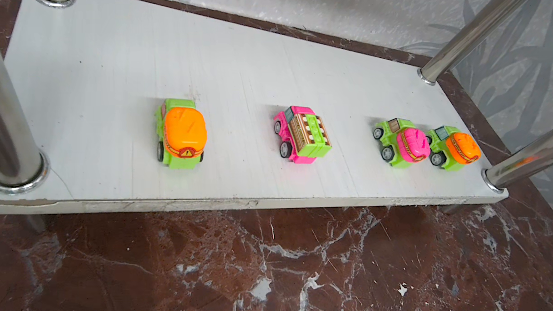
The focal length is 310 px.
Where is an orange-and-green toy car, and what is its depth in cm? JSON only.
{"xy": [454, 146], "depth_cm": 31.4}
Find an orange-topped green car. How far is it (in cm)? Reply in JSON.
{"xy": [181, 127], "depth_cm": 19.0}
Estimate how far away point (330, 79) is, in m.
0.34
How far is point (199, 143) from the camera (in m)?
0.19
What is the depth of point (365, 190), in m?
0.27
